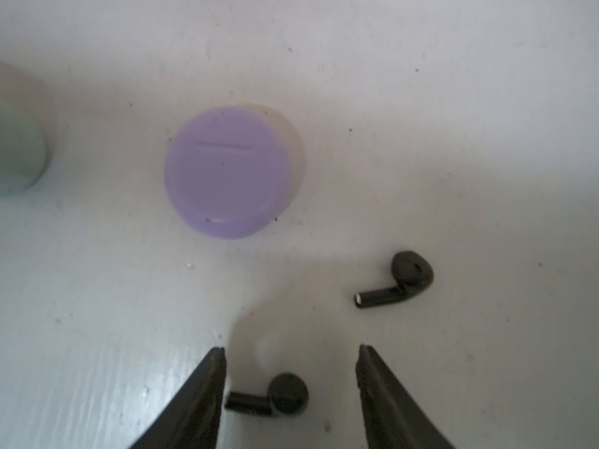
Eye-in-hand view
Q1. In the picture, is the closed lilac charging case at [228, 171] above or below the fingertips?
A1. above

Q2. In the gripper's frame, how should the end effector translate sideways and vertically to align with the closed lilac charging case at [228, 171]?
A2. left 2.2 cm, up 6.0 cm

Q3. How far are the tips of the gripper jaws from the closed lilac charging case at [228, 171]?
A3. 7.0 cm

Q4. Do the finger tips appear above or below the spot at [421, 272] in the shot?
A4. below

